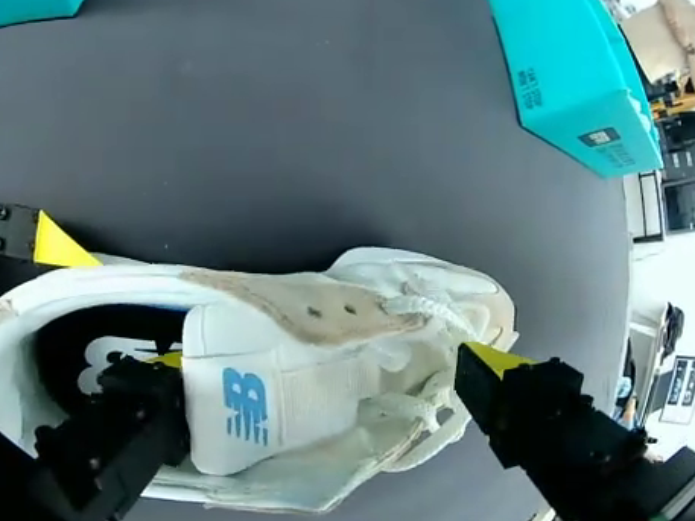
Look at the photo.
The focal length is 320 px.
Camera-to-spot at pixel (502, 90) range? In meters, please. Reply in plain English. The camera is 0.291 m from the spot at pixel (502, 90).
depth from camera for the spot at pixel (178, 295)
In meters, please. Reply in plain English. Approximately 0.082 m.
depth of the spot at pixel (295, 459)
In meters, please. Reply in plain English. Approximately 0.089 m.
